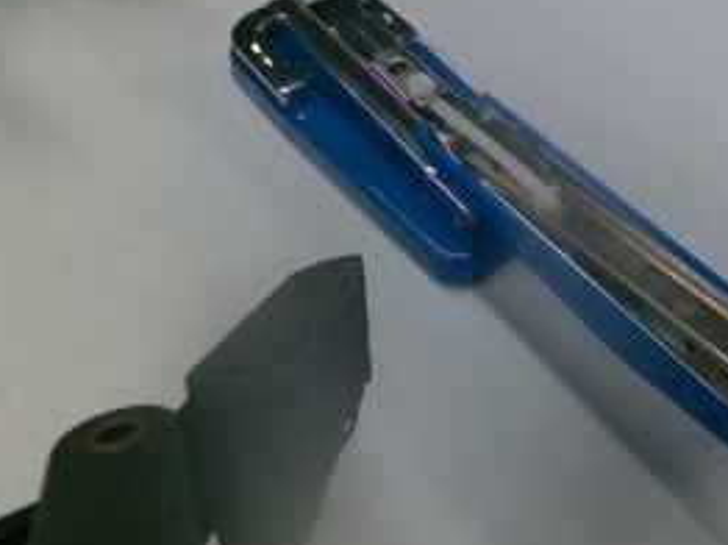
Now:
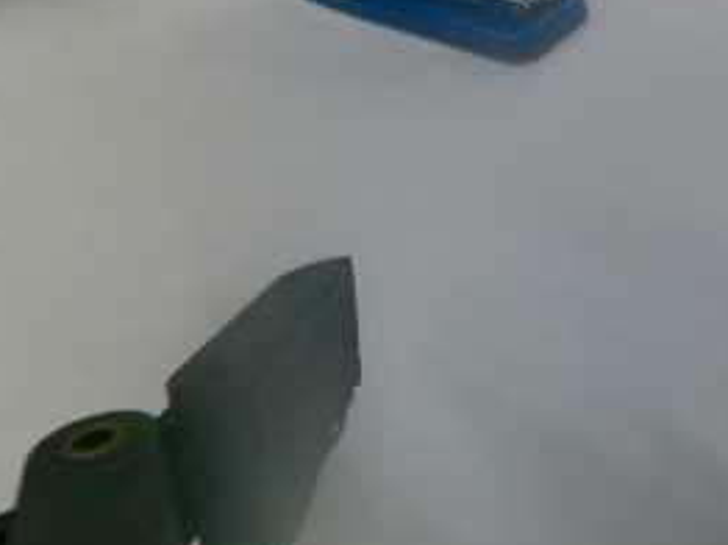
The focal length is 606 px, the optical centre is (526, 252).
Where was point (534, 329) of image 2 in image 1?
out of view
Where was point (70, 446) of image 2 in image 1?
on the gripper
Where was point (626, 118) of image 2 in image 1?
[558, 445]
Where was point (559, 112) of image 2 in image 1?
[472, 406]
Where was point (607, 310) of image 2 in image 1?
out of view
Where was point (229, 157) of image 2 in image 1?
[21, 360]
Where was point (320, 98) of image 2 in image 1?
[178, 279]
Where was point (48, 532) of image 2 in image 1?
on the gripper
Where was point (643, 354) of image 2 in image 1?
out of view
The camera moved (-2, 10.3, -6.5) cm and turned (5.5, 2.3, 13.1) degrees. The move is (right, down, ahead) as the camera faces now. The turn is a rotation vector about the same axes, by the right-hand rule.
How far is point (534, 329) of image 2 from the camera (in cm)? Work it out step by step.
In image 1: out of view, so can't triangulate
Estimated depth ≈ 15.2 cm
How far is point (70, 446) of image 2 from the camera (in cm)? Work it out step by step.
In image 1: it moves with the camera, so can't triangulate
Estimated depth ≈ 6.0 cm
